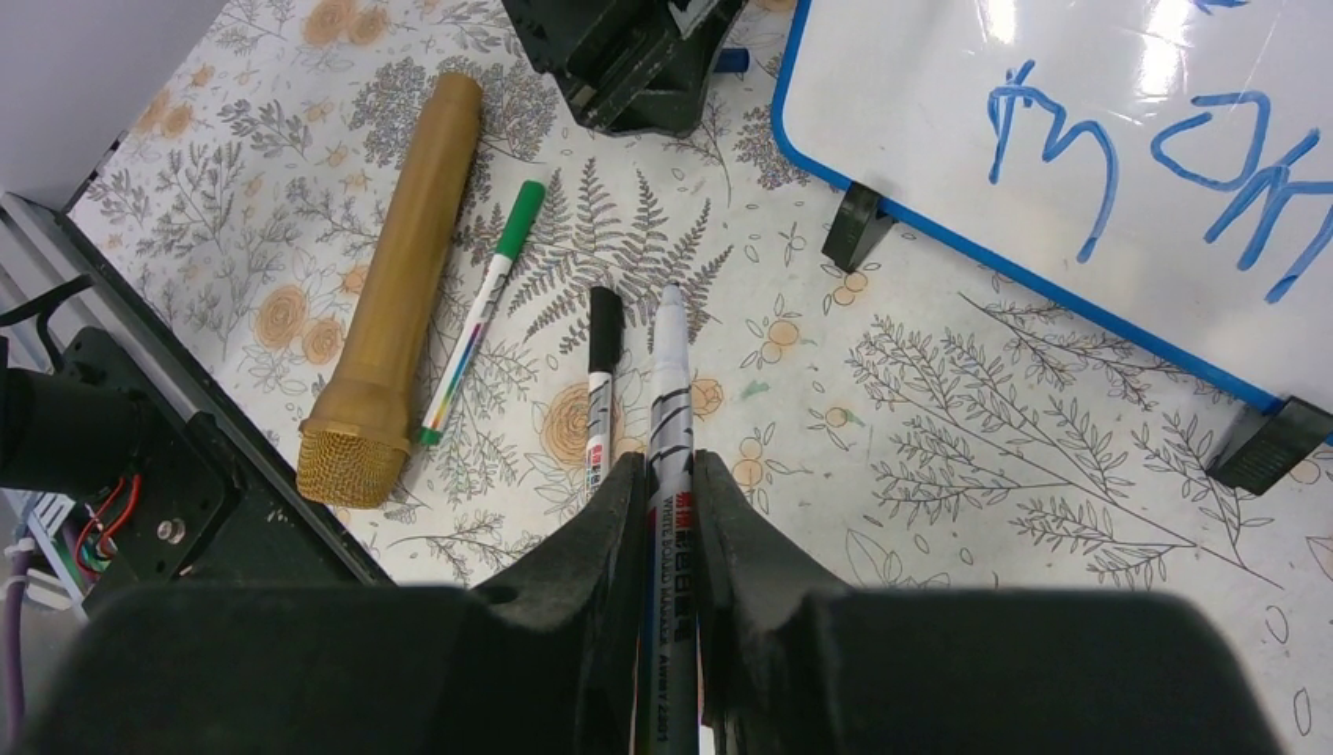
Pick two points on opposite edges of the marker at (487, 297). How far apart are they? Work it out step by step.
True size ≈ 14.2 cm
Edges: (425, 446), (536, 183)
Size in the image = sqrt((536 - 425)^2 + (446 - 183)^2) = 285 px
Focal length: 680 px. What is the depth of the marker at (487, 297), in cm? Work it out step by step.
Depth = focal length * true size / size in the image = 680 * 14.2 / 285 = 33.9 cm
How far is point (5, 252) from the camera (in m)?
0.517
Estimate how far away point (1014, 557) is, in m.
0.237
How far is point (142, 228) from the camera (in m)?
0.467
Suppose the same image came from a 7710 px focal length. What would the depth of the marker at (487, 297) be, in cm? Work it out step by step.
Depth = focal length * true size / size in the image = 7710 * 14.2 / 285 = 384.1 cm
